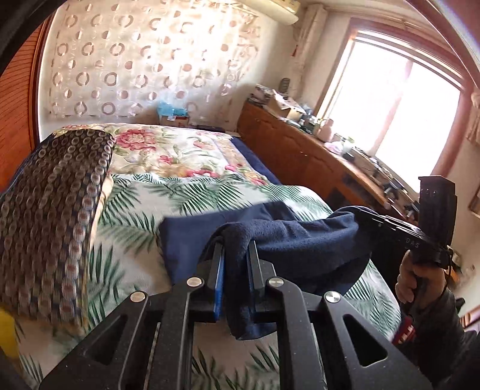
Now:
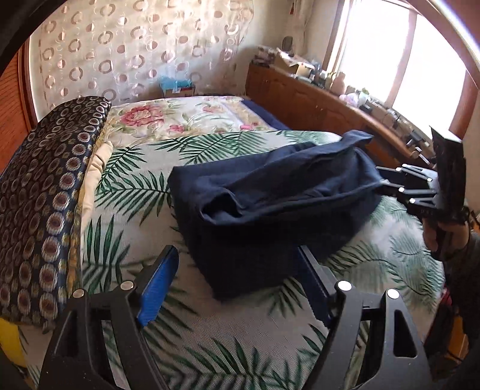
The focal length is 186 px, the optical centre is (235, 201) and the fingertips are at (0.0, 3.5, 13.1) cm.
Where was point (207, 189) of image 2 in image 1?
[189, 240]
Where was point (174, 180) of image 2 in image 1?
[163, 229]
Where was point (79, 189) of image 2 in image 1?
[91, 224]
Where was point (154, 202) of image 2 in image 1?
[146, 241]
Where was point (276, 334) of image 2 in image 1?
[230, 351]
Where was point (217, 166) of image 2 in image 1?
[198, 220]
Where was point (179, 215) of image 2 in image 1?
[166, 256]
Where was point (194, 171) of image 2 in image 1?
[179, 222]
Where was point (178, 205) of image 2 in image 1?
[165, 250]
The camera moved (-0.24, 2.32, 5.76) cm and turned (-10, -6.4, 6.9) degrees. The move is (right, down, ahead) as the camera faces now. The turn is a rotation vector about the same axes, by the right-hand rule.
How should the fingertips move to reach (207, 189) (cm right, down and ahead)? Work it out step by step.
Same point in image 1: (189, 240)
Lens distortion: too large to triangulate
Depth ≈ 16.0 cm
Right of the camera = (x − centre x) × depth ÷ focal length = (207 − 235) × 16.0 ÷ 186 = -2.4 cm
Down from the camera = (y − centre y) × depth ÷ focal length = (189 − 201) × 16.0 ÷ 186 = -1.0 cm
Offset = (right, down, depth) − fingertips = (-2.4, -1.0, 16.0) − (0.0, 3.5, 13.1) = (-2.4, -4.5, 2.9) cm
Between the fingers? no
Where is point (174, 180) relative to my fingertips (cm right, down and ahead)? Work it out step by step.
Same point in image 1: (163, 229)
Lens distortion: too large to triangulate
Depth ≈ 17.4 cm
Right of the camera ≈ -5.9 cm
Down from the camera ≈ -2.0 cm
Offset = (right, down, depth) − fingertips = (-5.9, -2.0, 17.4) − (0.0, 3.5, 13.1) = (-5.9, -5.5, 4.3) cm
Between the fingers? no
